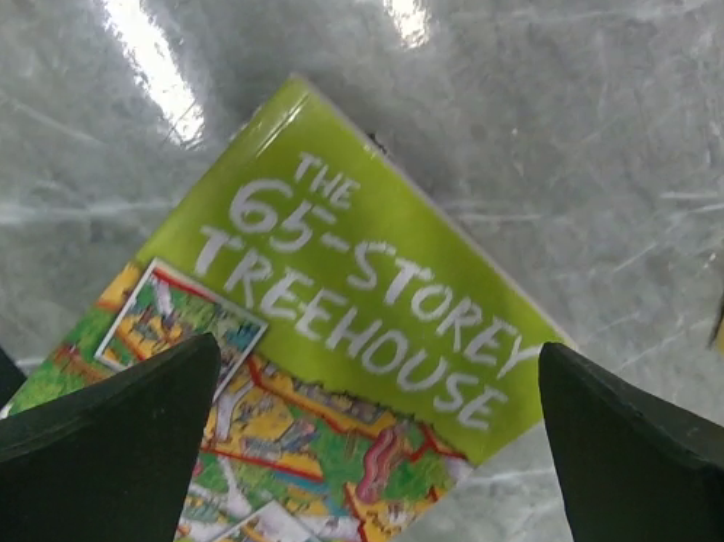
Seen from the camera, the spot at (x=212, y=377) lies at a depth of 149 millimetres.
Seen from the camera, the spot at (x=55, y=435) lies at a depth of 85 millimetres.
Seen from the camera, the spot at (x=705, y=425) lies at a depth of 87 millimetres.
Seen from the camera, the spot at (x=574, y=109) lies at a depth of 196 millimetres.
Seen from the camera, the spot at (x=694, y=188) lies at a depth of 211 millimetres.
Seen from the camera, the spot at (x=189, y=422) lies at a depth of 133 millimetres.
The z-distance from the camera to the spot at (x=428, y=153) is 198 millimetres.
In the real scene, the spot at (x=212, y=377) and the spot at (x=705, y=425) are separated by 113 millimetres, point to point.
